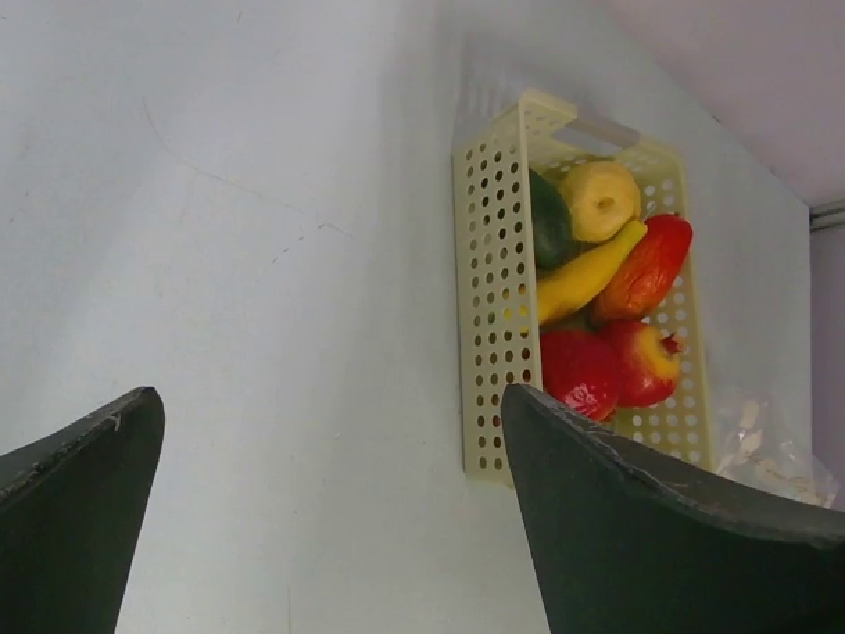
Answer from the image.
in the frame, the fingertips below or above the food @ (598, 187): below
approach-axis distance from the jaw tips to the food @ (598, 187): 12.2 inches
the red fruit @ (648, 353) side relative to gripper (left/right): right
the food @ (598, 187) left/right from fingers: 8.4 inches right
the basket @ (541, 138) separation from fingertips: 15.4 inches
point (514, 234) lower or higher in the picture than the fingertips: higher
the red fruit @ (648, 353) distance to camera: 18.4 inches
